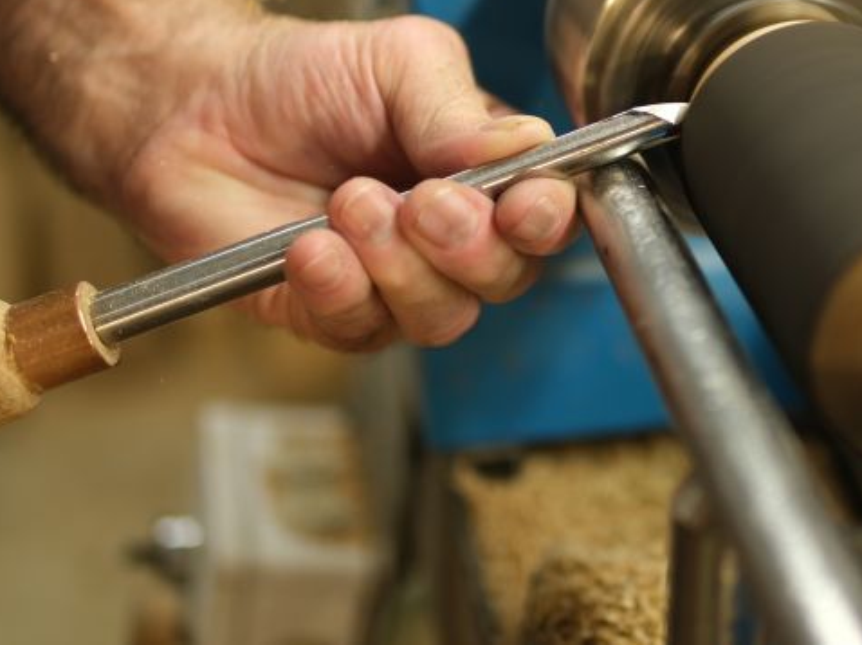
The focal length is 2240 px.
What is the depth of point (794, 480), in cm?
52.8
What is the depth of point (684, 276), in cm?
58.7
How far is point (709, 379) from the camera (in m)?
0.553
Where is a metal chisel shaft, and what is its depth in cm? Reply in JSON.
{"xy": [275, 245], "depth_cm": 63.2}
